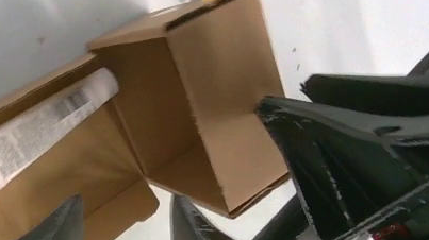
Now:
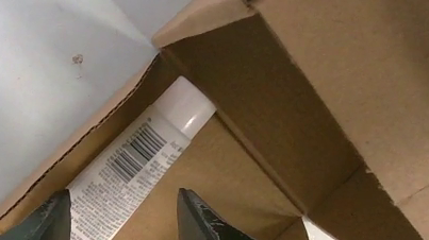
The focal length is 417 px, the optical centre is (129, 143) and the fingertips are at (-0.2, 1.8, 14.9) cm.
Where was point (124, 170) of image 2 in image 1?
[60, 112]
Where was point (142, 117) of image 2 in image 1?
[75, 84]
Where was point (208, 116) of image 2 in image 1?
[113, 93]
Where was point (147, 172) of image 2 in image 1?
[73, 117]
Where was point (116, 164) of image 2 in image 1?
[56, 107]
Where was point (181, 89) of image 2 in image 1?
[100, 75]
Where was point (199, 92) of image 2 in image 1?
[110, 80]
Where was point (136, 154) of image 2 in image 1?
[70, 104]
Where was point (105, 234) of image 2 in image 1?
[34, 153]
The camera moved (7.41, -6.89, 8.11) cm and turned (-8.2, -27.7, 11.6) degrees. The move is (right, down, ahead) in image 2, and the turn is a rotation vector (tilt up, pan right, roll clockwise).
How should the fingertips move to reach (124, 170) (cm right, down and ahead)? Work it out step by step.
Match in image 1: (60, 112)
Lens distortion: small
Corrected for the turn = (60, 112) rotated by (8.2, 27.7, -11.6) degrees = (255, 42)
Parallax in x = 255 − 124 = 131 px
Pixels from centre = 255 − 129 = 126 px
Depth = (focal length × move right − pixels from centre × move ahead) ÷ parallax = (417 × 7.41 − 126 × 8.11) ÷ 131 = (3089.97 − 1021.86) ÷ 131 = 2068.11 ÷ 131 = 15.8 cm
Right of the camera = (x − centre x) × depth ÷ focal length = (124 − 129) × 15.8 ÷ 417 = -0.2 cm
Down from the camera = (y − centre y) × depth ÷ focal length = (170 − 143) × 15.8 ÷ 417 = 1.0 cm
From the fingertips = (right, down, depth) − fingertips = (-0.2, 1.0, 15.8) − (-0.2, 1.8, 14.9) = (0.0, -0.8, 0.9) cm
If I closed now, would that point be between the fingertips? maybe
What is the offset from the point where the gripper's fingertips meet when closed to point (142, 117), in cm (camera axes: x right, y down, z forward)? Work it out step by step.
Match in image 1: (75, 84)
Lens distortion: small
Corrected for the turn = (75, 84) rotated by (8.2, 27.7, -11.6) degrees = (265, 7)
Parallax in x = 265 − 142 = 123 px
Pixels from centre = 265 − 129 = 136 px
Depth = (focal length × move right − pixels from centre × move ahead) ÷ parallax = (417 × 7.41 − 136 × 8.11) ÷ 123 = (3089.97 − 1102.96) ÷ 123 = 1987.01 ÷ 123 = 16.2 cm
Right of the camera = (x − centre x) × depth ÷ focal length = (142 − 129) × 16.2 ÷ 417 = 0.5 cm
Down from the camera = (y − centre y) × depth ÷ focal length = (117 − 143) × 16.2 ÷ 417 = -1.0 cm
From the fingertips = (right, down, depth) − fingertips = (0.5, -1.0, 16.2) − (-0.2, 1.8, 14.9) = (0.7, -2.8, 1.3) cm
If I closed now, would that point be between the fingertips? no
